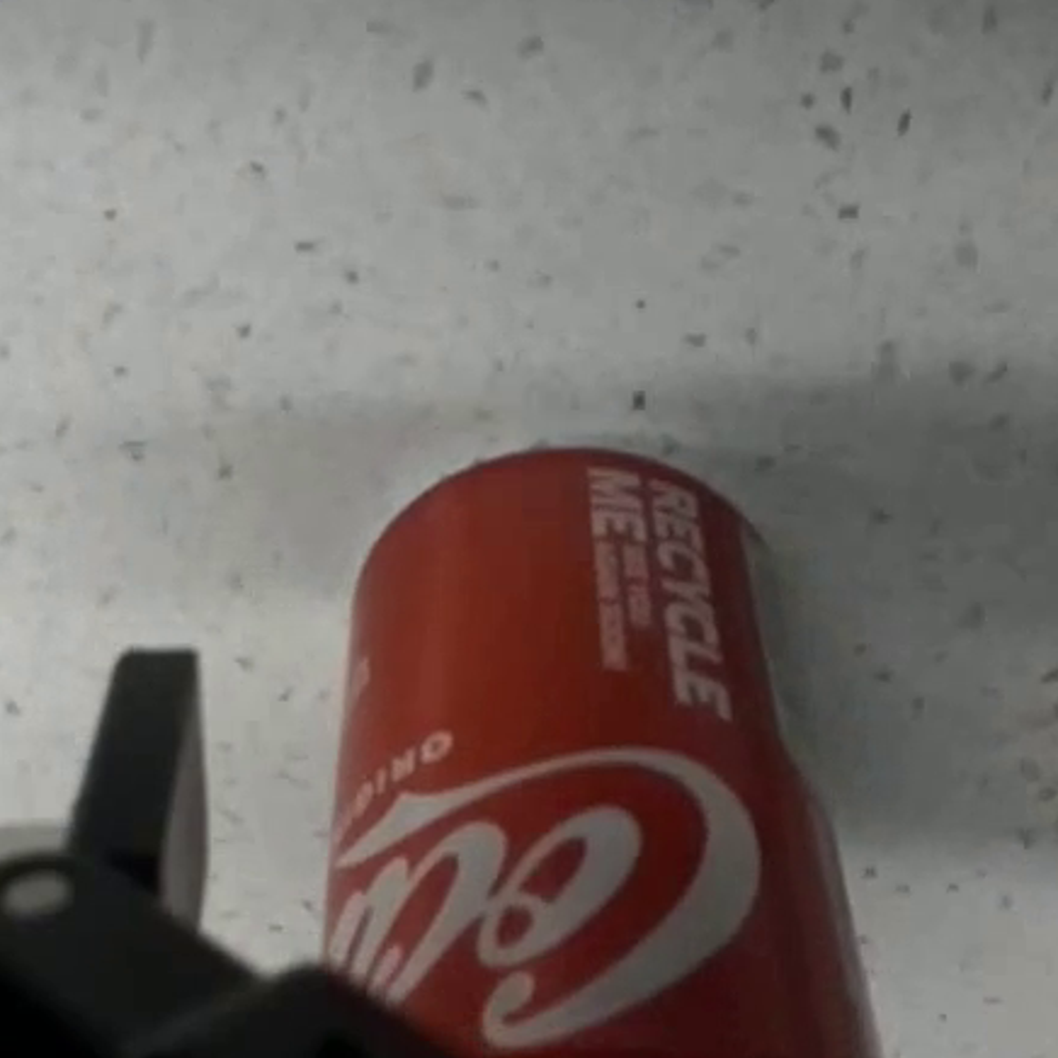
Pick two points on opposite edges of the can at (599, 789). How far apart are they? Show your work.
True span: about 5.1 cm
Endpoints: (329, 845), (792, 750)
Span in the image = sqrt((792 - 329)^2 + (845 - 750)^2) = 473 px
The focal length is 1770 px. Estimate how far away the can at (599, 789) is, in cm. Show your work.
Depth = focal length * true span / span in the image = 1770 * 5.1 / 473 = 19.1 cm
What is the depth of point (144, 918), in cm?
11.1
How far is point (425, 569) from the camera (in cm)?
21.6
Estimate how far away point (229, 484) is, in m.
0.232
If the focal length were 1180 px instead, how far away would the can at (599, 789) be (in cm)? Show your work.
Depth = focal length * true span / span in the image = 1180 * 5.1 / 473 = 12.7 cm
